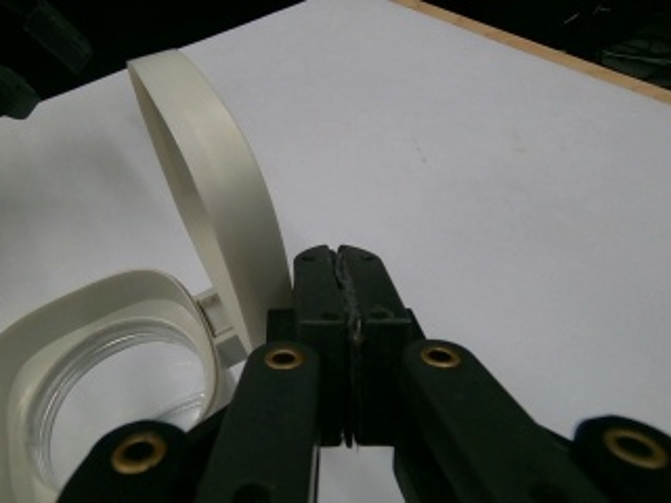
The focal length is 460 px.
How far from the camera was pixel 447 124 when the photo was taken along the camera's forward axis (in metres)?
0.378

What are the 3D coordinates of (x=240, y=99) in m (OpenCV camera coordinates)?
(-0.091, -0.143, 0.422)

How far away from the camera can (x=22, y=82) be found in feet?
0.766

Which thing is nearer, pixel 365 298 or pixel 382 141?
pixel 365 298

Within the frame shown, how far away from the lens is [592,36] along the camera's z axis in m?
1.583

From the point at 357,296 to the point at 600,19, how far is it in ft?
6.062

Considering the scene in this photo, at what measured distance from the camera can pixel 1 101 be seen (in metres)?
0.230

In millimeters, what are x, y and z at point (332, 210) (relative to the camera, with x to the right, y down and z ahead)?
(-3, -29, 321)

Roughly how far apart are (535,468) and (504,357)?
0.205 m

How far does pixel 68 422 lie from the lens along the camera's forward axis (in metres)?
0.229

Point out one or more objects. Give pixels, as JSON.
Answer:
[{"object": "cream lid", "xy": [212, 198]}]

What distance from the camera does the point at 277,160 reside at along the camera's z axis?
36.0 cm

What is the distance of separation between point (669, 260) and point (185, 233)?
0.301 m

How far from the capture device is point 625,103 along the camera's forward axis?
38.4 centimetres

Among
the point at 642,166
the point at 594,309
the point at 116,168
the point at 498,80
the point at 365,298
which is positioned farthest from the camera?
the point at 498,80

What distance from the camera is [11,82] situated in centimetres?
22.9

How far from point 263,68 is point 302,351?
44.0 centimetres

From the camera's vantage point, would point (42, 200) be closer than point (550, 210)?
No
